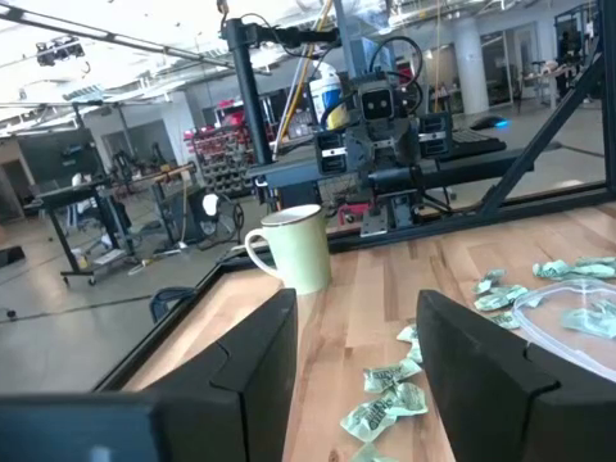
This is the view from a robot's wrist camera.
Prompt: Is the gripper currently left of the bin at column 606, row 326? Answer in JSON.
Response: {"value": true}

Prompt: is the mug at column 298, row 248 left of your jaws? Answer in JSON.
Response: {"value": true}

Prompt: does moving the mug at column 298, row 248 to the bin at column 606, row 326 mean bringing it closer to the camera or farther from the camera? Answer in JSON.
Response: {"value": "closer"}

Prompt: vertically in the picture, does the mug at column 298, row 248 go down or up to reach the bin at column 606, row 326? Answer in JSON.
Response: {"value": "down"}

